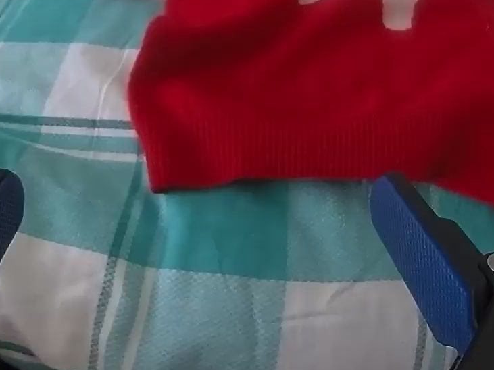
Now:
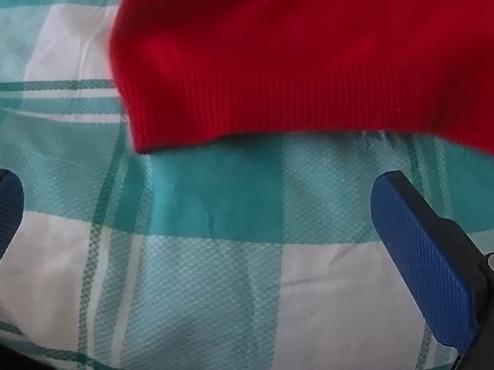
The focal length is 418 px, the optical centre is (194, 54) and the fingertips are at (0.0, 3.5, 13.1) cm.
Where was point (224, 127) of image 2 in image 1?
[236, 172]
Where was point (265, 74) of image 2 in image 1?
[275, 125]
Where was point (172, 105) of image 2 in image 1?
[187, 149]
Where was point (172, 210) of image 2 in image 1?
[184, 247]
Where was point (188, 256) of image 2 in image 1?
[198, 290]
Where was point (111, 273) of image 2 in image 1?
[124, 302]
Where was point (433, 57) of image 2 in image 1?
[433, 113]
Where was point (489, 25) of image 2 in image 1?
[487, 80]
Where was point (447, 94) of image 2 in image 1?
[446, 147]
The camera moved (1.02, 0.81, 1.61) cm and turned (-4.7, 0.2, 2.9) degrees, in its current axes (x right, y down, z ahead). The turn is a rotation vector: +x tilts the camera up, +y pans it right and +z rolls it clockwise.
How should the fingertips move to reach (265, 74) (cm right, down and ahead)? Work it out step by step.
Same point in image 1: (275, 125)
Lens distortion: too large to triangulate
Depth ≈ 23.7 cm
Right of the camera = (x − centre x) × depth / focal length = (265 − 194) × 23.7 / 418 = 4.0 cm
Down from the camera = (y − centre y) × depth / focal length = (74 − 54) × 23.7 / 418 = 1.1 cm
Offset = (right, down, depth) − fingertips = (4.0, 1.1, 23.7) − (0.0, 3.5, 13.1) = (4.0, -2.4, 10.6) cm
Would the fingertips close on that exact spot? no
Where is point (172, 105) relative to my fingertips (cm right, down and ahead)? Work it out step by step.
Same point in image 1: (187, 149)
Lens distortion: small
With the camera's turn undone = (187, 149) rotated by (4.7, -0.2, -2.9) degrees = (190, 114)
Shift in x = 190 − 172 = 18 px
Pixels from centre = 190 − 194 = -4 px
Depth = (focal length × move right − pixels from centre × move ahead) / shift = (418 × 1.02 − (-4) × 1.61) / 18 = (426.36 − (-6.44)) / 18 = 432.8 / 18 = 24.0 cm
Right of the camera = (x − centre x) × depth / focal length = (172 − 194) × 24.0 / 418 = -1.3 cm
Down from the camera = (y − centre y) × depth / focal length = (105 − 54) × 24.0 / 418 = 2.9 cm
Offset = (right, down, depth) − fingertips = (-1.3, 2.9, 24.0) − (0.0, 3.5, 13.1) = (-1.3, -0.6, 10.9) cm
Would the fingertips close on that exact spot? no
